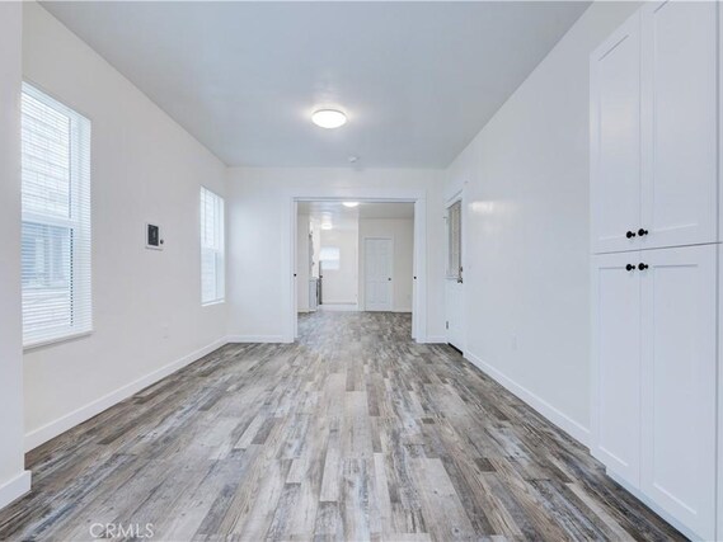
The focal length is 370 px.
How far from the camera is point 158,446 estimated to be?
2035 millimetres

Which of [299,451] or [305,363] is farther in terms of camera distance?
[305,363]

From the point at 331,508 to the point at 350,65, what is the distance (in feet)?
8.63

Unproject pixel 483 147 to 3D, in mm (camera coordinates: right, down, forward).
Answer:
(1222, -1232, 3723)

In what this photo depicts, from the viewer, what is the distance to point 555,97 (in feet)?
7.90

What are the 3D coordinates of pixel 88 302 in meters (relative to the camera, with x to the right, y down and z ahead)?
(-1.78, 0.21, 2.43)

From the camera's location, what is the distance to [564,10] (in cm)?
207

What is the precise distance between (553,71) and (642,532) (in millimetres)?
2514

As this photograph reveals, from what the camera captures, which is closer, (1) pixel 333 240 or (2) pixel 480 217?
(2) pixel 480 217

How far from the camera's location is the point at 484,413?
2.56 m

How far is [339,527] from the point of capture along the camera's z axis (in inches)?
54.5

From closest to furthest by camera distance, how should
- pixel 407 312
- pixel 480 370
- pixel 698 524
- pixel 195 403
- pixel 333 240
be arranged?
1. pixel 698 524
2. pixel 195 403
3. pixel 480 370
4. pixel 407 312
5. pixel 333 240

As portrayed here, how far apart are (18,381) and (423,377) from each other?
9.27 feet

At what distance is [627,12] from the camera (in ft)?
5.84

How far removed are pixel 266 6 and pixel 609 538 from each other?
9.44 ft

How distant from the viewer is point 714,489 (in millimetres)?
1152

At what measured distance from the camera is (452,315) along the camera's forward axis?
4.88 meters

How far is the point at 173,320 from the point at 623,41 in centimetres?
379

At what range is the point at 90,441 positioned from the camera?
6.88 feet

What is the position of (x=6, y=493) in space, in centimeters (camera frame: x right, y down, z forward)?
(-143, 90, 150)

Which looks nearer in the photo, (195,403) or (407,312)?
(195,403)

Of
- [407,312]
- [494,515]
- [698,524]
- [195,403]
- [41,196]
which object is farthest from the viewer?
[407,312]

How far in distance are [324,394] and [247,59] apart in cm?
251
